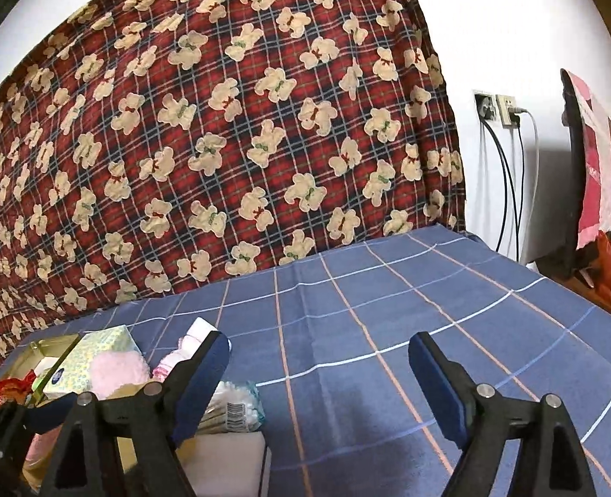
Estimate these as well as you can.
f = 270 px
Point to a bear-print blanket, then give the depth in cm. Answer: column 228, row 138, 42 cm
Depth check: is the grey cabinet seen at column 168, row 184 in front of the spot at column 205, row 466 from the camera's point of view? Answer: I can't spot any grey cabinet.
